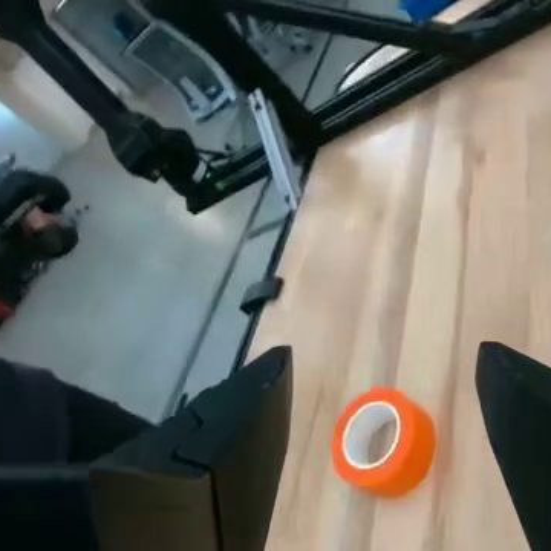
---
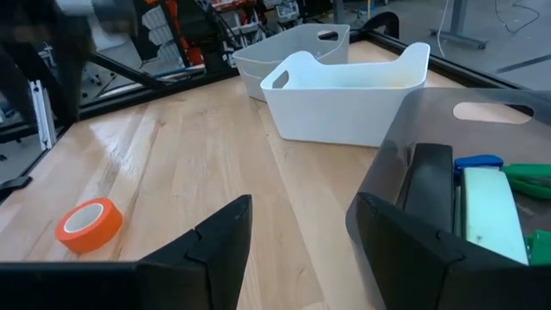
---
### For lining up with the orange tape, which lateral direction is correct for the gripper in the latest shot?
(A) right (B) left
B

